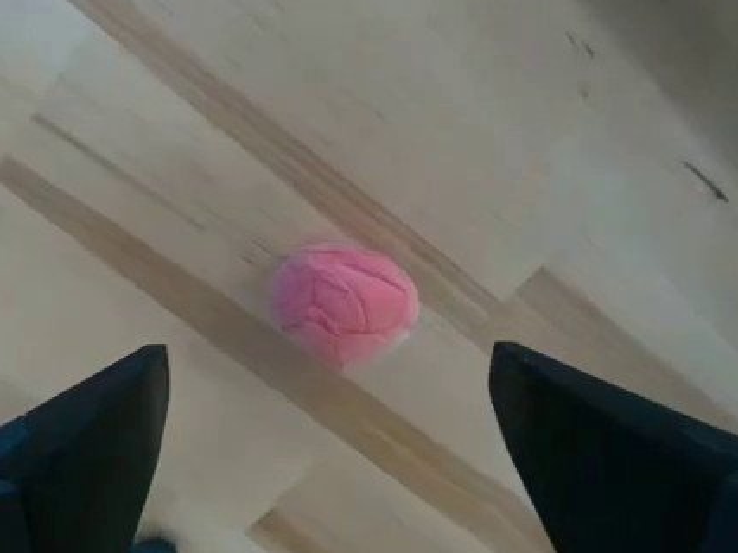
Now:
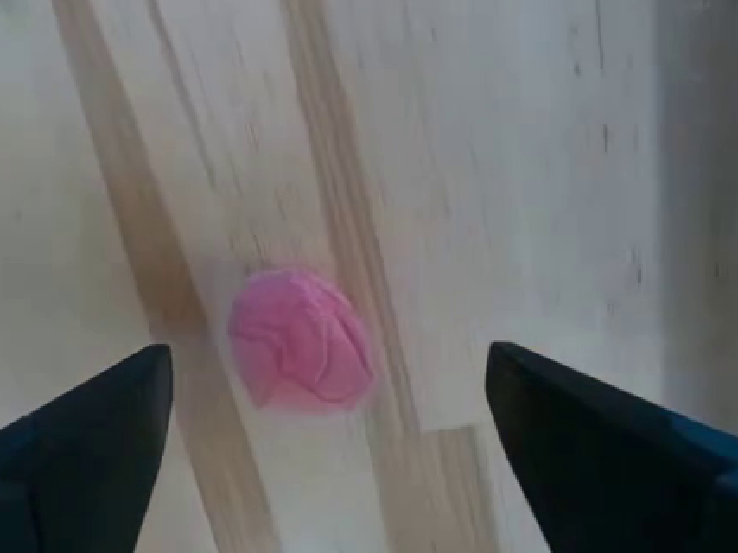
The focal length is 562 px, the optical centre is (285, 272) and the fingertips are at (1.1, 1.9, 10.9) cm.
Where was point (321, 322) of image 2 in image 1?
[335, 277]
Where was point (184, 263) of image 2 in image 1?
[226, 298]
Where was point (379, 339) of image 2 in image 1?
[412, 255]
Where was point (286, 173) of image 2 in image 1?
[249, 184]
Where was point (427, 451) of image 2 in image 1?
[519, 312]
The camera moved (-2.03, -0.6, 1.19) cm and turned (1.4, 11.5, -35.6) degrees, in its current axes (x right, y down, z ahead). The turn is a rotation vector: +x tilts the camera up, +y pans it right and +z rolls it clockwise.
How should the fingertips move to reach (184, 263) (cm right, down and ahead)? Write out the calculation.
In image 1: (226, 298)
Lens distortion: small
With the camera's turn undone = (226, 298) rotated by (-1.4, -11.5, 35.6) degrees = (107, 236)
Shift in x = 107 - 184 = -77 px
Pixels from centre = 107 - 285 = -178 px
Depth = (focal length * move right - pixels from centre * move ahead) / shift = (562 * (-2.03) - (-178) * 1.19) / (-77) = (-1140.86 - (-211.82)) / (-77) = -929.04 / (-77) = 12.1 cm
Right of the camera = (x - centre x) * depth / focal length = (184 - 285) * 12.1 / 562 = -2.2 cm
Down from the camera = (y - centre y) * depth / focal length = (263 - 272) * 12.1 / 562 = -0.2 cm
From the fingertips = (right, down, depth) - fingertips = (-2.2, -0.2, 12.1) - (1.1, 1.9, 10.9) = (-3.3, -2.1, 1.2) cm
Would the fingertips close on that exact spot? no
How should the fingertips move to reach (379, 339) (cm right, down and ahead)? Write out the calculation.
In image 1: (412, 255)
Lens distortion: small
With the camera's turn undone = (412, 255) rotated by (-1.4, -11.5, 35.6) degrees = (287, 310)
Shift in x = 287 - 379 = -92 px
Pixels from centre = 287 - 285 = 2 px
Depth = (focal length * move right - pixels from centre * move ahead) / shift = (562 * (-2.03) - 2 * 1.19) / (-92) = (-1140.86 - 2.38) / (-92) = -1143.24 / (-92) = 12.4 cm
Right of the camera = (x - centre x) * depth / focal length = (379 - 285) * 12.4 / 562 = 2.1 cm
Down from the camera = (y - centre y) * depth / focal length = (339 - 272) * 12.4 / 562 = 1.5 cm
From the fingertips = (right, down, depth) - fingertips = (2.1, 1.5, 12.4) - (1.1, 1.9, 10.9) = (1.0, -0.4, 1.5) cm
Would the fingertips close on that exact spot? no
